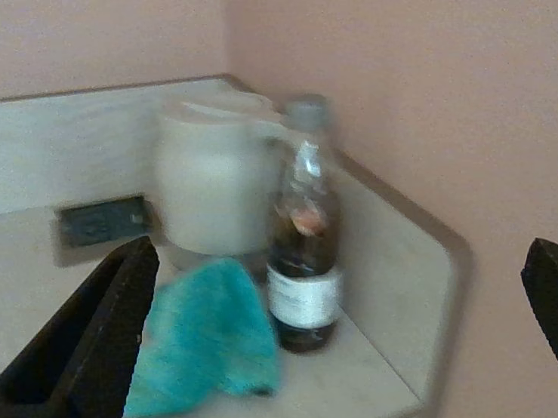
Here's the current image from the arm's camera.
Operator: Does the dark bottle seen at (305, 228) measure less than 0.9 in in width?
Robot: No
Operator: Judging by the image, which way, down or up, should the teal microfibre cloth seen at (208, 349) go to reach the dark bottle seen at (305, 228)?
Robot: Up
Operator: Please say whether the dark bottle seen at (305, 228) appears left or right of the teal microfibre cloth seen at (208, 349) in the photo.
Robot: Right
